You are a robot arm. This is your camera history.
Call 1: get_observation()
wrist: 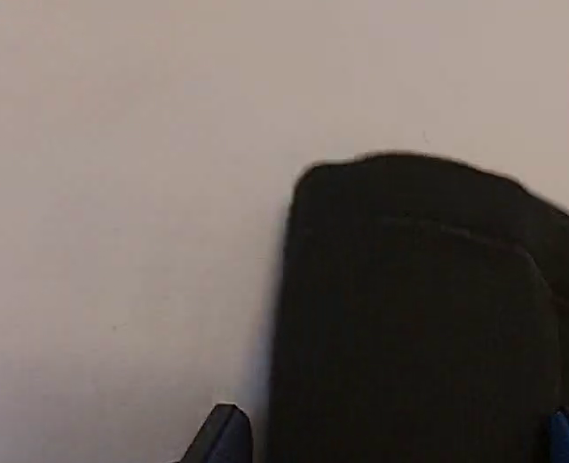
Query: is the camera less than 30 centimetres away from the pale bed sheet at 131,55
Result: yes
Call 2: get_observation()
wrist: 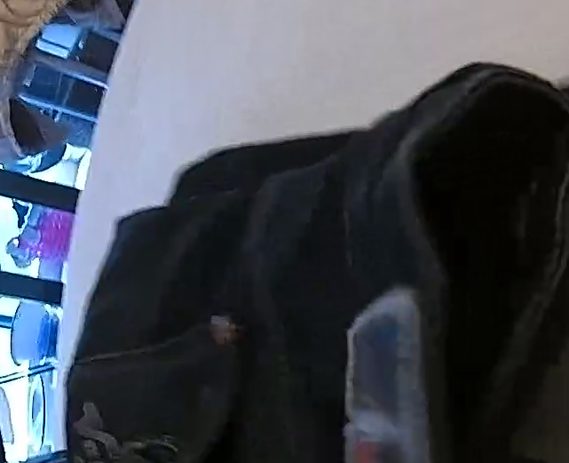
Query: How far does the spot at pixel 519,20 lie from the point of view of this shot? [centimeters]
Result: about 14.4 centimetres
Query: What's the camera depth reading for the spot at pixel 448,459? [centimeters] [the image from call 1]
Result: about 11.2 centimetres
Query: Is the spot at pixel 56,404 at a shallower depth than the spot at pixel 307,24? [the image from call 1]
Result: yes
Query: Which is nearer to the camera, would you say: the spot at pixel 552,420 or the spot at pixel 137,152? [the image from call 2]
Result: the spot at pixel 552,420
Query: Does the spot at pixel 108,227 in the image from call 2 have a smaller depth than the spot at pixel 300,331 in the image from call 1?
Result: no
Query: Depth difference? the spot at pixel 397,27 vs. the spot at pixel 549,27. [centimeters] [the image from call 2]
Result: about 5.7 centimetres
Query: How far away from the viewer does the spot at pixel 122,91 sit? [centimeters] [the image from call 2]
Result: about 53.3 centimetres
